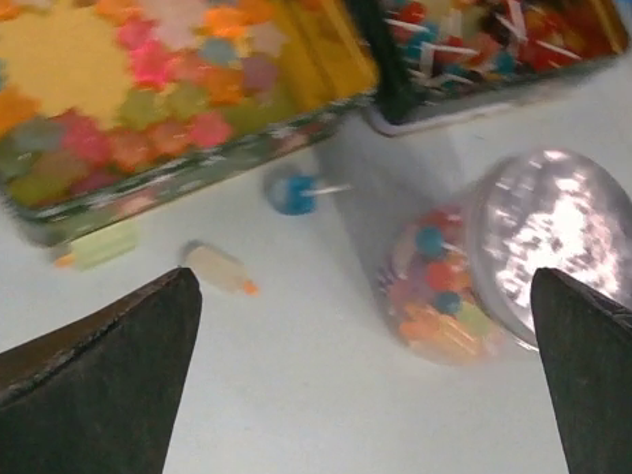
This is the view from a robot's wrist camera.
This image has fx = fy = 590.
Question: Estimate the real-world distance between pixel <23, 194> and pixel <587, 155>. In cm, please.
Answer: 33.3 centimeters

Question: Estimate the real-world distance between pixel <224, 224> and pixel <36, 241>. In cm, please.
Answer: 8.1 centimeters

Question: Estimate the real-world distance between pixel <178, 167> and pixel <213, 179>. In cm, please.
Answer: 4.3 centimeters

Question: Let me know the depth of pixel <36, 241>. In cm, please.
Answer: 25.9 centimeters

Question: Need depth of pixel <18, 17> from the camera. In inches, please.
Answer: 10.9 inches

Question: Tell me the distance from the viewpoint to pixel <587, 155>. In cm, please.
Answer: 38.1 centimeters

